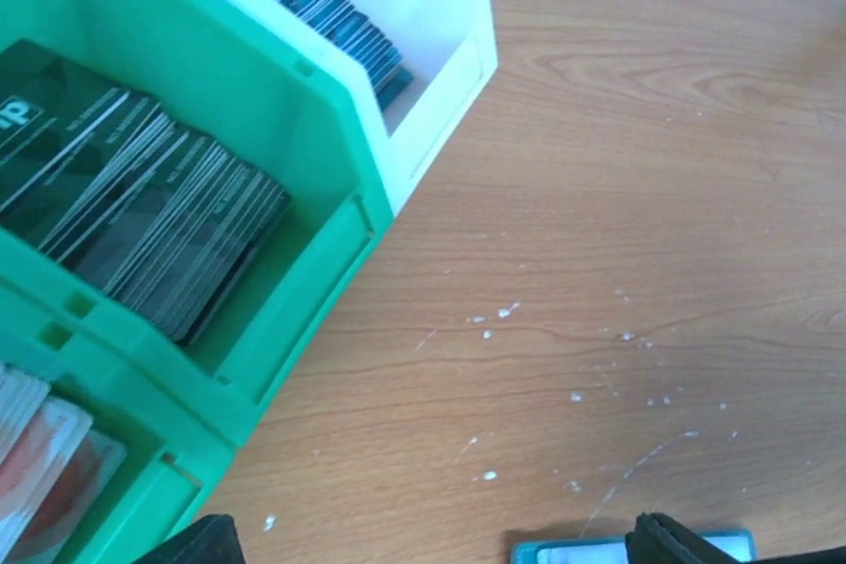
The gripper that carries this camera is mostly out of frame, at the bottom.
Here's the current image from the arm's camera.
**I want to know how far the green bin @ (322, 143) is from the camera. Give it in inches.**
About 8.6 in

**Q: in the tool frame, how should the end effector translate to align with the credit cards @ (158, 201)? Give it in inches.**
Left 4.3 in / up 1.2 in

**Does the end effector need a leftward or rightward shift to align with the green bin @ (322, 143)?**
Left

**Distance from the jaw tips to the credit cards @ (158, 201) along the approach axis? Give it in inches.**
About 6.1 in

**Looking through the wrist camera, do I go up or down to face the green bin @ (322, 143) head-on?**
Up

